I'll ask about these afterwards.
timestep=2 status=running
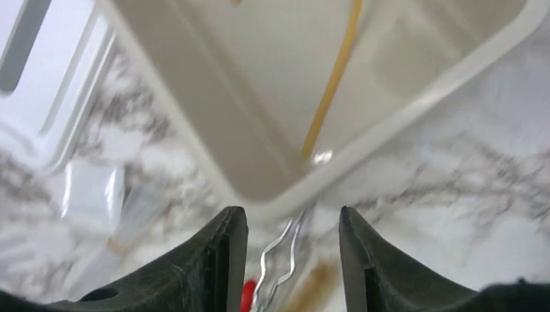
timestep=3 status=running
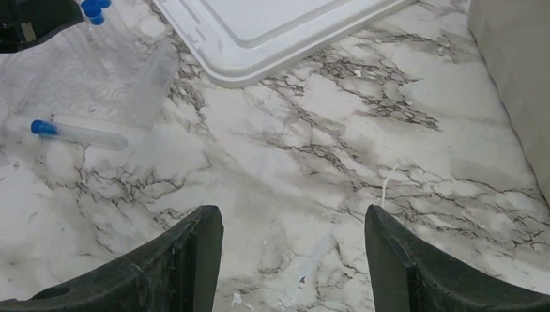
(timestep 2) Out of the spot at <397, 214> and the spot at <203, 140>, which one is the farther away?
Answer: spot at <397, 214>
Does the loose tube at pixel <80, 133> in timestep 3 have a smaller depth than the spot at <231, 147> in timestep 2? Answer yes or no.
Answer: no
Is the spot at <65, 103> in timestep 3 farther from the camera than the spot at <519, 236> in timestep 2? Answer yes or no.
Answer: yes
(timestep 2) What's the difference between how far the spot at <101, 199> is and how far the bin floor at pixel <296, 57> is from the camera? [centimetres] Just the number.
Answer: 6.8
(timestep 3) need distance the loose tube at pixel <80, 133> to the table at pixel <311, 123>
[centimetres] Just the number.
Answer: 19.8
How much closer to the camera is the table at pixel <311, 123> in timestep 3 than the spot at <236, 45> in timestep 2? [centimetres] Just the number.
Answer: 5.5
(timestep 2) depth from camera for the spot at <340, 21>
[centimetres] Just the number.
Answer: 37.1
